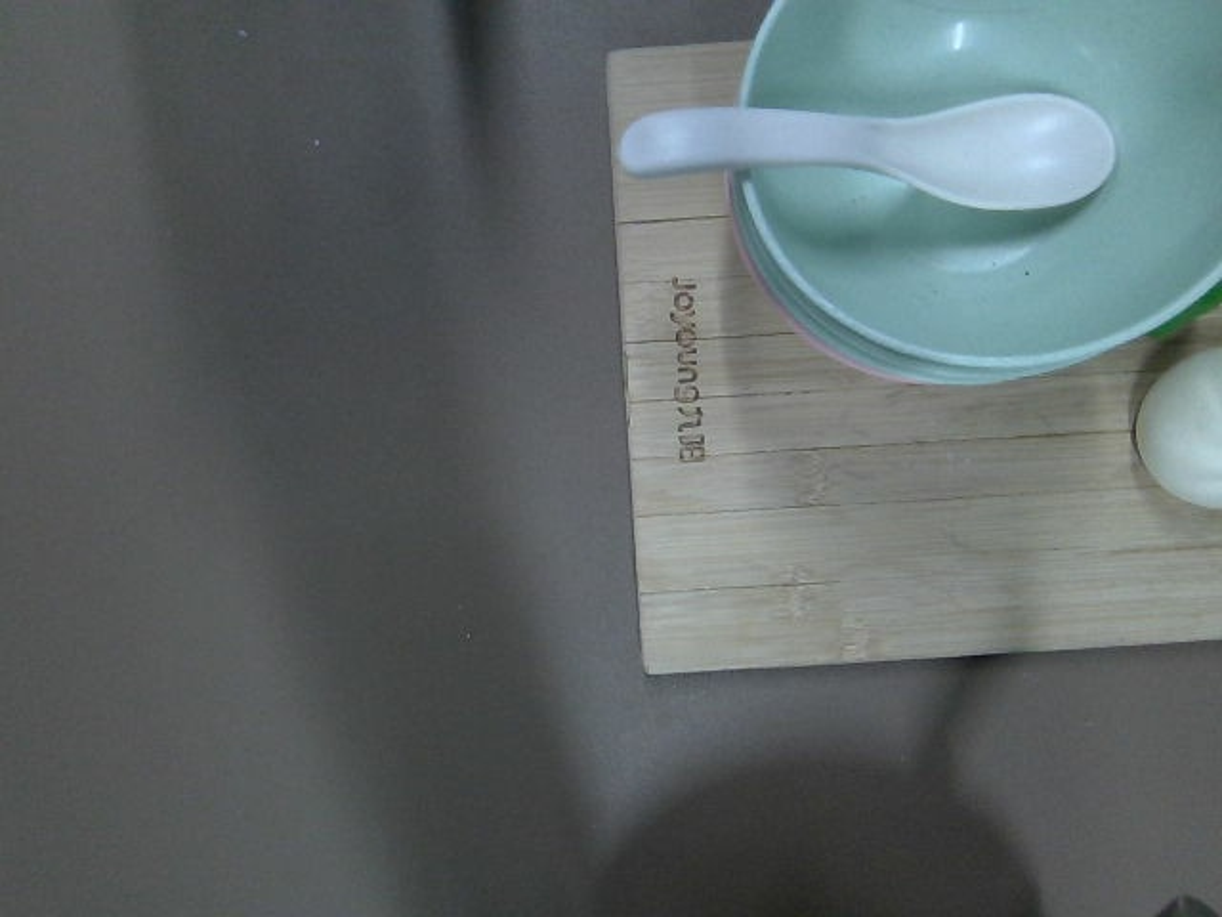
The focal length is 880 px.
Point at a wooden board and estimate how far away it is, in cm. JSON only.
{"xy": [842, 516], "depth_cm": 34.5}
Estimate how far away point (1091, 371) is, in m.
0.340
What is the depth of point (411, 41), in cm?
34.2
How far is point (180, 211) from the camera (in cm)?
34.9
